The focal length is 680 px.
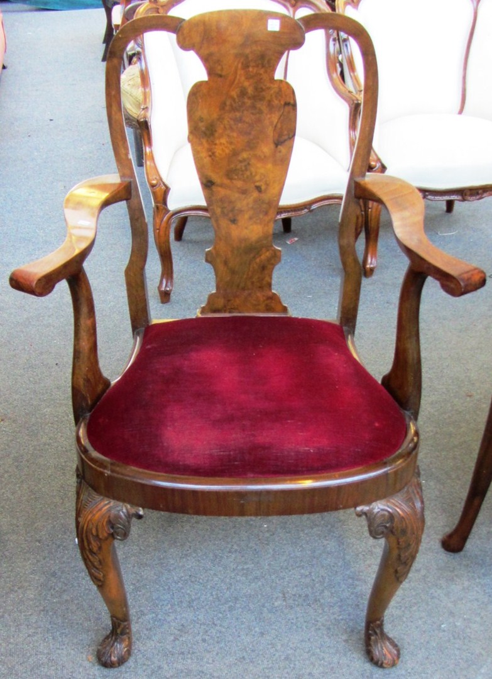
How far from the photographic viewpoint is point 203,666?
1197mm

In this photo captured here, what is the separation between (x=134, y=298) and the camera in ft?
4.47

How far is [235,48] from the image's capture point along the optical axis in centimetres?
120

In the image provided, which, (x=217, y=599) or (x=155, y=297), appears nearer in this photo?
(x=217, y=599)

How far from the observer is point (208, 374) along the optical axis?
112 centimetres

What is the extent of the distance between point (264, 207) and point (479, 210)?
1.88 meters

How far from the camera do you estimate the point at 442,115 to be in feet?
8.52

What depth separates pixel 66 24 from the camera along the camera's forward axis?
6.34 meters

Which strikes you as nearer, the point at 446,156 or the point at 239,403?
the point at 239,403

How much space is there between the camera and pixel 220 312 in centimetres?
139

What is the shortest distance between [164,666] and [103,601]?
189mm

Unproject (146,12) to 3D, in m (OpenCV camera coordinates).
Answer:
(-0.27, -0.87, 1.82)

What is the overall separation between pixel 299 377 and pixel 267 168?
414 millimetres

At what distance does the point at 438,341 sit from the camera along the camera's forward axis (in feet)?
6.76

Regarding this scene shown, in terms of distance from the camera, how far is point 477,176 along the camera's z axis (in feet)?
7.43

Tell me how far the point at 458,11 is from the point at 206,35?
172 centimetres

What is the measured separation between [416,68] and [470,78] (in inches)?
8.7

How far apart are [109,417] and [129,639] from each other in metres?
0.43

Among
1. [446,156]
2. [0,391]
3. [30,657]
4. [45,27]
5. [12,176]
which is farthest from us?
[45,27]

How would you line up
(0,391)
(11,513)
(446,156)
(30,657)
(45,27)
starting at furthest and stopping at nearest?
(45,27), (446,156), (0,391), (11,513), (30,657)

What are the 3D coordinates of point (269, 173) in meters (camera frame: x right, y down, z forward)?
(0.04, -0.31, 1.28)

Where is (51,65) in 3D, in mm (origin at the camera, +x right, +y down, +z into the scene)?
(-1444, -2029, 5055)

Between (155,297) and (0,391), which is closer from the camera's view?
(0,391)
